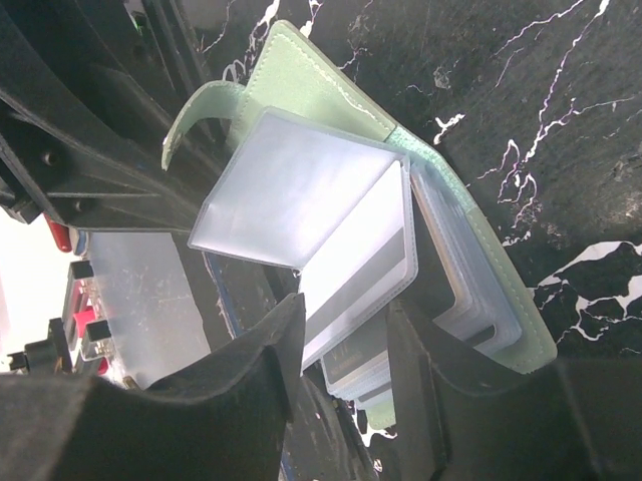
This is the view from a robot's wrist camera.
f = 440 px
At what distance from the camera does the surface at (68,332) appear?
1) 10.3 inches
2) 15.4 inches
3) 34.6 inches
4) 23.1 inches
3)
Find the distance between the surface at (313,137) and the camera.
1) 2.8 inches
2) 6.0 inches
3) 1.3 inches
2)
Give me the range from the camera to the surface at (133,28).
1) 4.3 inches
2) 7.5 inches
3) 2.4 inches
2)
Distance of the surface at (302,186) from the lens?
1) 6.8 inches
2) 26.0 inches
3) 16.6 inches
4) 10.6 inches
1)
